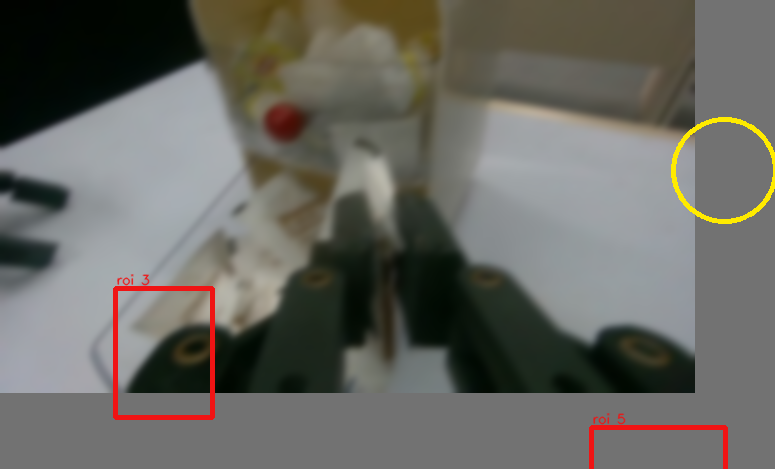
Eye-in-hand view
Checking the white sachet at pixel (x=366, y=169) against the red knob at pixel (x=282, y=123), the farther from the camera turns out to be the red knob.
